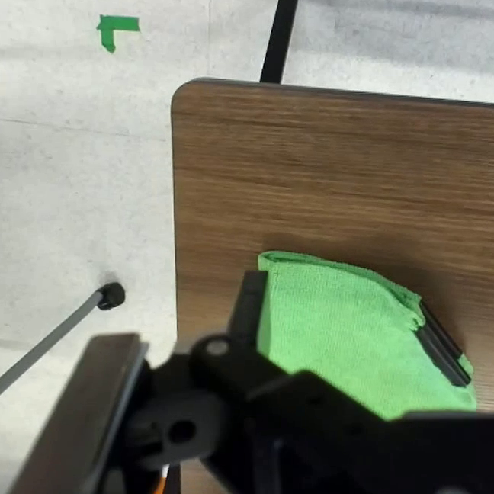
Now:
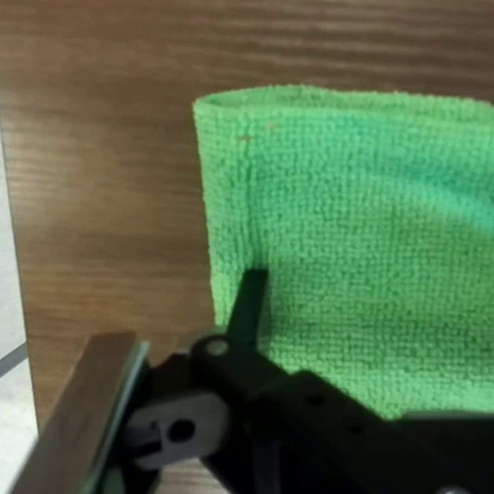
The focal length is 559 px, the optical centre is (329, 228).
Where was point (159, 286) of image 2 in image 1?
hidden
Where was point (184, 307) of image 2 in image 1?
hidden
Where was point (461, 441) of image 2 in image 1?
on the gripper
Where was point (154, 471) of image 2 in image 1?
on the gripper
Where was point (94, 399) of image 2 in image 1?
on the gripper
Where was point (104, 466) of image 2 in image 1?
on the gripper
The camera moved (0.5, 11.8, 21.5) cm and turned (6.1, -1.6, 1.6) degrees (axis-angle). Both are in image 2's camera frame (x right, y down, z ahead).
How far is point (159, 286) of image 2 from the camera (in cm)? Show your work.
In image 1: hidden, so can't triangulate
Depth ~ 17.3 cm
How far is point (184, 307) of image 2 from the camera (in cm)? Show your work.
In image 1: hidden, so can't triangulate
Depth ~ 17.4 cm
